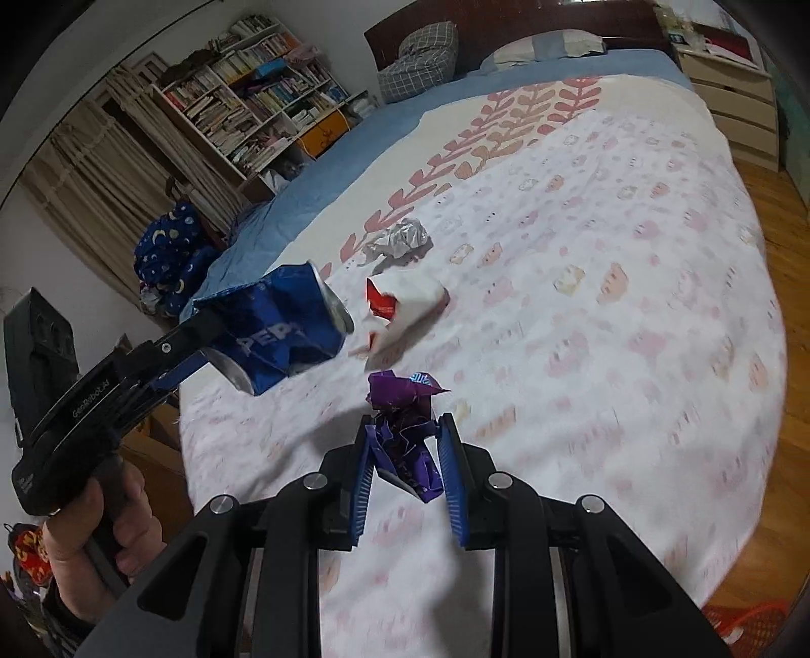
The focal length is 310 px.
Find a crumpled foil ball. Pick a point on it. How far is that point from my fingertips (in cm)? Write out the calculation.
Where the fingertips would meet: at (408, 432), depth ≈ 12.9 cm
Crumpled foil ball: at (400, 238), depth ≈ 36.1 cm
Ahead = object depth - fingertip depth = 36.1 - 12.9 = 23.2 cm
Right of the fingertips ≈ -0.8 cm
Down from the fingertips ≈ -16.7 cm
Total distance = √(ahead² + right² + down²) = √(23.2² + (-0.8)² + (-16.7)²) = 28.6 cm
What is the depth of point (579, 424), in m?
0.15
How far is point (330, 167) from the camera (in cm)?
106.9
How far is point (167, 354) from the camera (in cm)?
12.6
